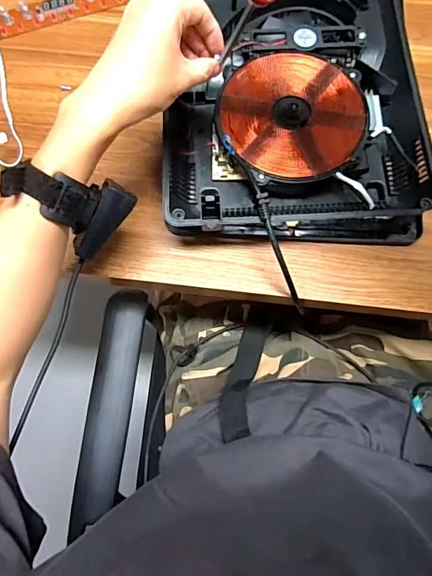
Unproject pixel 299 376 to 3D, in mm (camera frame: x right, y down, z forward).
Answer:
(106, 112, 549)

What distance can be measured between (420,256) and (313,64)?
0.238m

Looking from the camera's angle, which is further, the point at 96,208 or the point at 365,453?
the point at 365,453

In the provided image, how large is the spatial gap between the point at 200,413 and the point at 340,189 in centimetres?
32.1

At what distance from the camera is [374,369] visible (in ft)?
1.864

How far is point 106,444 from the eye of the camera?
499 millimetres

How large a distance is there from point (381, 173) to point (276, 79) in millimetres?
153

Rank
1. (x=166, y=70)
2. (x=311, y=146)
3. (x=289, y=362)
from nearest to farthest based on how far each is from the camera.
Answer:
(x=166, y=70)
(x=311, y=146)
(x=289, y=362)

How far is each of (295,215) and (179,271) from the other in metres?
0.140

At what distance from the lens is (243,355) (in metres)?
0.573

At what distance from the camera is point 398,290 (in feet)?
1.498

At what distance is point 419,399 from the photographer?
20.76 inches

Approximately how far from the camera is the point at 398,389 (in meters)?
0.540

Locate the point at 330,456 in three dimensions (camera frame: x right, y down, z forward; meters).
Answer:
(0.118, 0.173, 0.447)

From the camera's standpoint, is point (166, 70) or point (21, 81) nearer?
point (166, 70)

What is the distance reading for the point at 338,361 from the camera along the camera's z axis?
1.870ft

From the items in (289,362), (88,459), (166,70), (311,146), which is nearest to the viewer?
(166,70)

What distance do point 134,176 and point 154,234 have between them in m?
0.074

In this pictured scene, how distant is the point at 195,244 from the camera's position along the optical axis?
1.540 ft

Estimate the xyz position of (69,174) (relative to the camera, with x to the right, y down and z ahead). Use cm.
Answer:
(-11.1, -8.6, 32.1)

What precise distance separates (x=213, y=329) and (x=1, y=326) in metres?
0.328

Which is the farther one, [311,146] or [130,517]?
[311,146]

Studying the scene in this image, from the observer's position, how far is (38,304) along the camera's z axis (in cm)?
34.5
